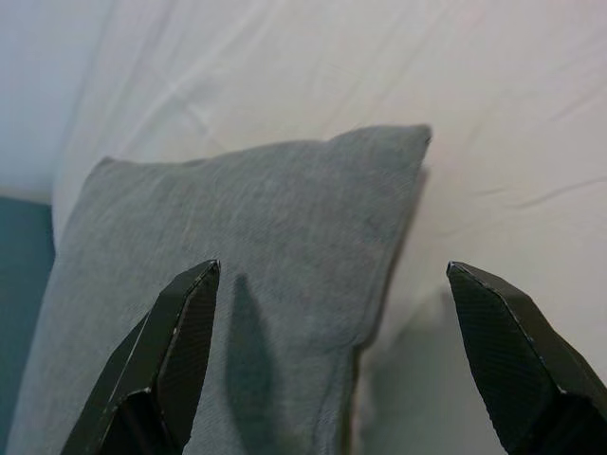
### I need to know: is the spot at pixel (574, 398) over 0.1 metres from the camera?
nope

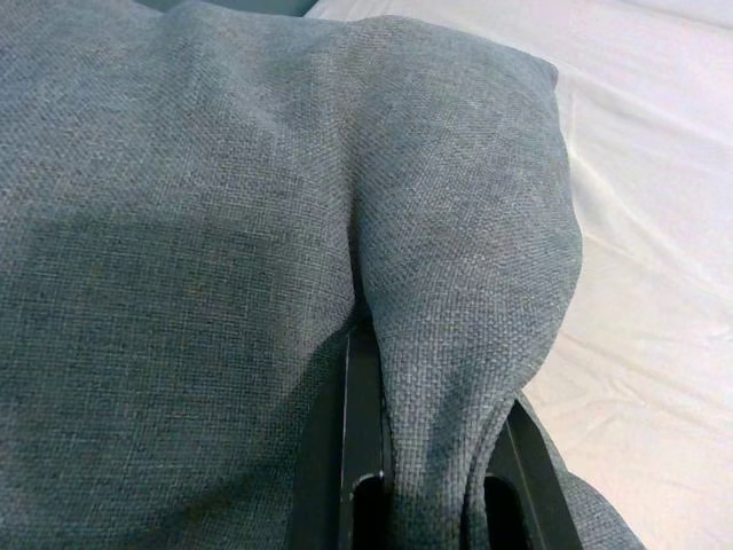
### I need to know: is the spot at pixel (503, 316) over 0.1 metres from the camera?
nope

